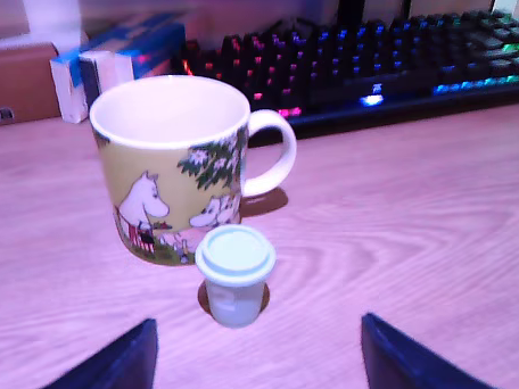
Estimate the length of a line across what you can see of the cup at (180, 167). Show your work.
Actual size ~ 10.6 cm
Edges: (108, 185), (295, 140)
Apparent size = sqrt((295 - 108)**2 + (185 - 140)**2) = 192 px
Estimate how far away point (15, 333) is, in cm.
24.5
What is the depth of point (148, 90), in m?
0.293
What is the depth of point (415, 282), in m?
0.275
